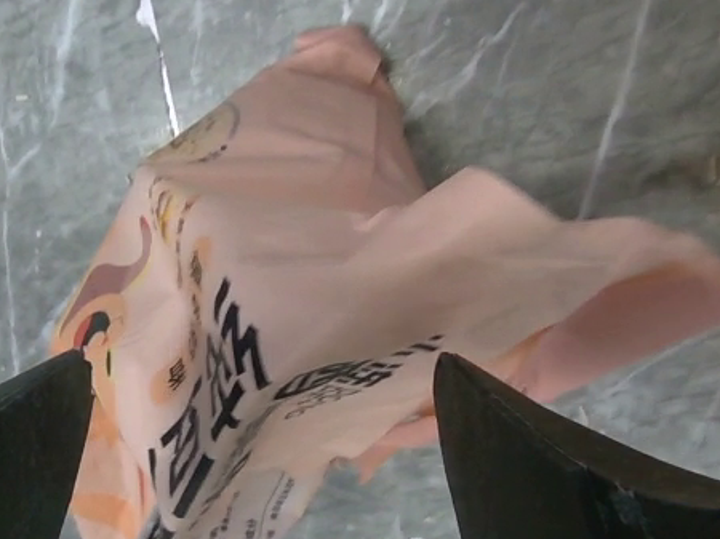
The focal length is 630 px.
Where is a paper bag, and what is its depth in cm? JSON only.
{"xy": [280, 283], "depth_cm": 12.1}
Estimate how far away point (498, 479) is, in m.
0.103
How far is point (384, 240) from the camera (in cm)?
11.2
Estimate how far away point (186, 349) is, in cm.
16.8
